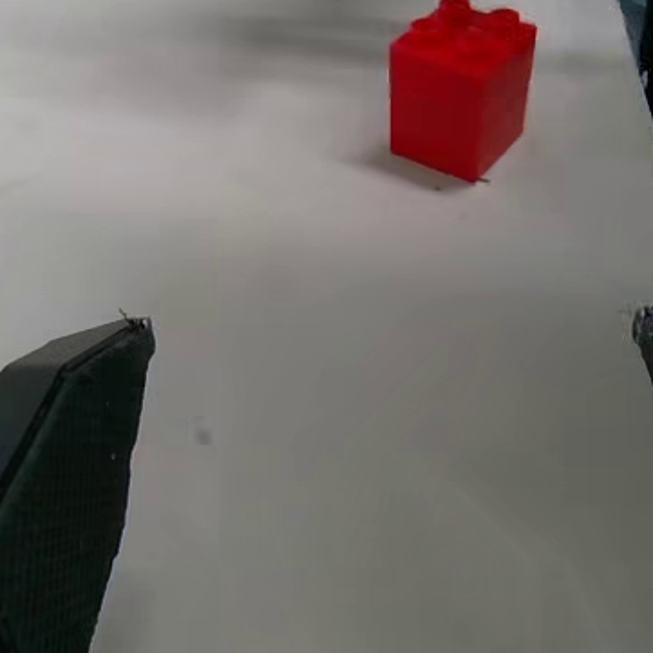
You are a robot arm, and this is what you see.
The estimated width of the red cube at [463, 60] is 41 millimetres.
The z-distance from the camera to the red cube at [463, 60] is 200 millimetres.
